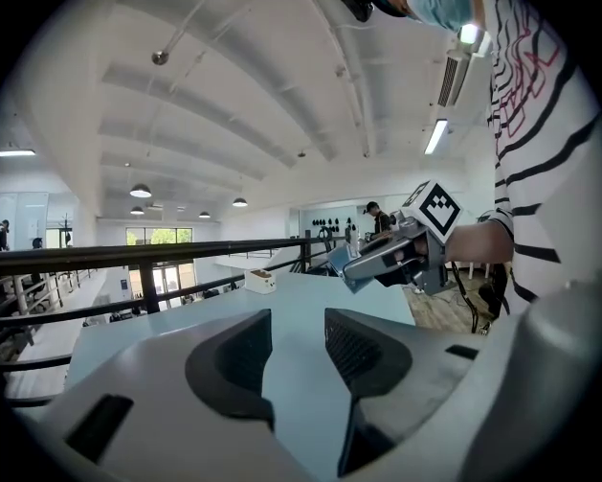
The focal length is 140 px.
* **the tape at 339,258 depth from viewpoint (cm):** 22.9
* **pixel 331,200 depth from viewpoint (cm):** 456.0
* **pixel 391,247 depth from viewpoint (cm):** 17.7
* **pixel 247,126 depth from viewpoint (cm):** 293.4
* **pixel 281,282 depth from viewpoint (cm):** 89.2
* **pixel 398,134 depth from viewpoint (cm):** 279.9
